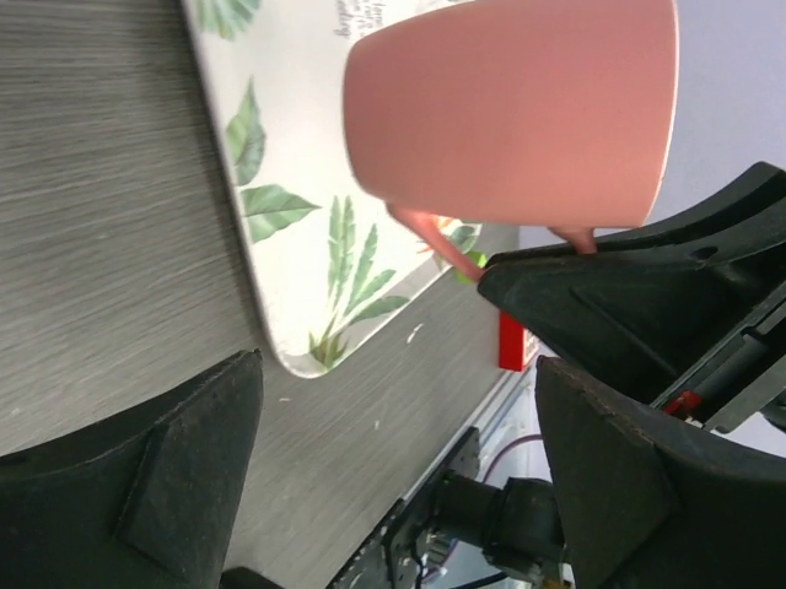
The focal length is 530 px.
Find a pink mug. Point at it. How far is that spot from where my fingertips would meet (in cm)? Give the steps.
Where the fingertips would meet: at (397, 361), depth ≈ 14.9 cm
Pink mug: at (512, 92), depth ≈ 15.9 cm
Forward = object depth - fingertip depth = 15.9 - 14.9 = 1.0 cm
Right of the fingertips ≈ 3.5 cm
Down from the fingertips ≈ -8.0 cm
Straight-line distance = √(forward² + right² + down²) = √(1.0² + 3.5² + (-8.0)²) = 8.8 cm
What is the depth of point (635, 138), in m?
0.15
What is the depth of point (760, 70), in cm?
53.2
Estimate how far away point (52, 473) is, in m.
0.06
